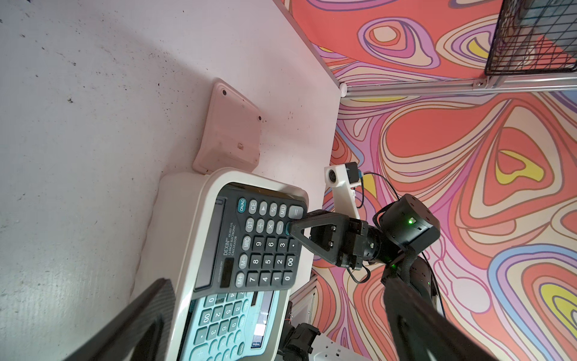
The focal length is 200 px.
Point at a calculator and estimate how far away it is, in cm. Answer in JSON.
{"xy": [251, 252], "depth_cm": 26.5}
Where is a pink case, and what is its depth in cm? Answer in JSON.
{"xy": [231, 137], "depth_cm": 34.0}
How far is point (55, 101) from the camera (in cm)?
19.7
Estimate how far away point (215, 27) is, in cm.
32.0
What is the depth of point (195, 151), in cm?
32.5
